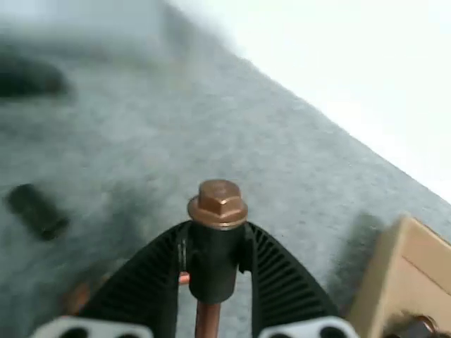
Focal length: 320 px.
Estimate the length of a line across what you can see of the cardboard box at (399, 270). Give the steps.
Actual span ≈ 7.9 cm
Edge pixels: (399, 221), (399, 317)
Apparent span = 317 - 221 = 96 px
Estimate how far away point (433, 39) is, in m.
0.365
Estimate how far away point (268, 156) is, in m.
0.330
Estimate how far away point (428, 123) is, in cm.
40.9
